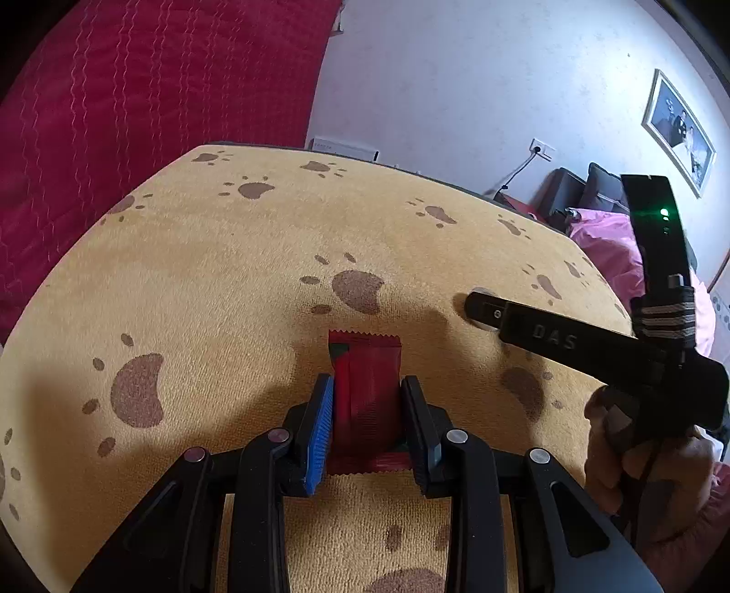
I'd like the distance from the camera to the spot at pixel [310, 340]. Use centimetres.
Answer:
16 centimetres.
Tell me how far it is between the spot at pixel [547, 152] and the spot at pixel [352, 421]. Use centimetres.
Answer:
191 centimetres.
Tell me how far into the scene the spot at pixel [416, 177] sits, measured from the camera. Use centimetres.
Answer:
41 centimetres.
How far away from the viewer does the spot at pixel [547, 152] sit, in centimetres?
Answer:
126 centimetres.
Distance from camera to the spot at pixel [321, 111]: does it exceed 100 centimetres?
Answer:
Yes.
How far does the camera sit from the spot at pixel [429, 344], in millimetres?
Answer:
181 millimetres.
